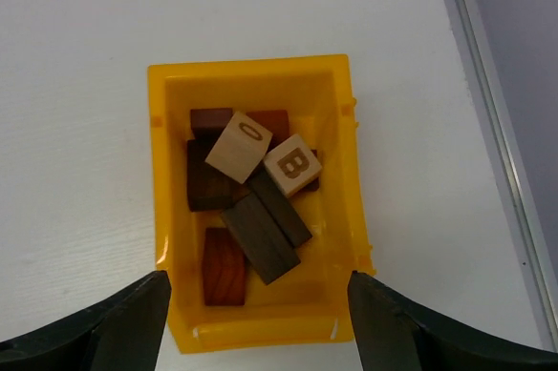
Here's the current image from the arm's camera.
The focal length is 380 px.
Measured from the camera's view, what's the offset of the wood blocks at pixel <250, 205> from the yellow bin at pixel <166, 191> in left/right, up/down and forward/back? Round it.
right: 5 centimetres, down: 1 centimetre, forward: 4 centimetres

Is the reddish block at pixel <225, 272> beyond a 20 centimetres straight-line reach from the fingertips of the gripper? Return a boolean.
false

